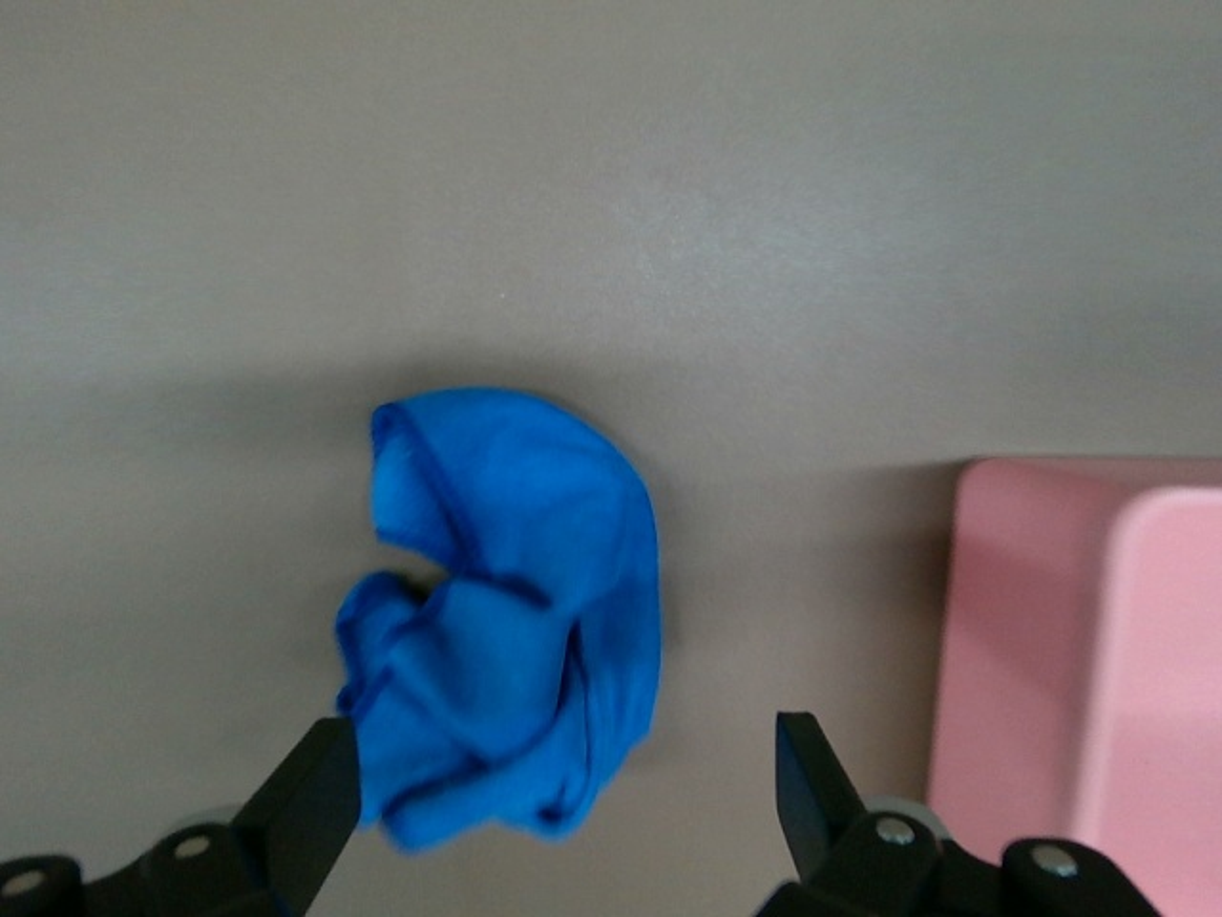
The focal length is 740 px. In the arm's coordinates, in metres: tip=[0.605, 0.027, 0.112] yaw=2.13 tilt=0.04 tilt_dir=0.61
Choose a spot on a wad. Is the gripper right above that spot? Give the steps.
Wad: at (508, 623)
Where the gripper would land: (580, 603)
Gap right in the image ≈ -0.023 m
Gap up in the image ≈ -0.005 m
Image right, in the arm's axes = (cos(yaw), sin(yaw)) = (cos(2.13), sin(2.13)) = (-0.531, 0.848)
Image up, in the arm's axes = (-sin(yaw), cos(yaw)) = (-0.848, -0.531)
Move = gap right · image right + gap up · image up = -0.023 · (-0.531, 0.848) + (-0.005) · (-0.848, -0.531) = (0.016, -0.017) m
Target = tip + move = (0.605, 0.027) + (0.016, -0.017) = (0.621, 0.010) m
Length of the move = √(0.016² + (-0.017)²) = 0.023 m
Lined up (within 0.02 m)? 0.023 ≥ 0.02, so no
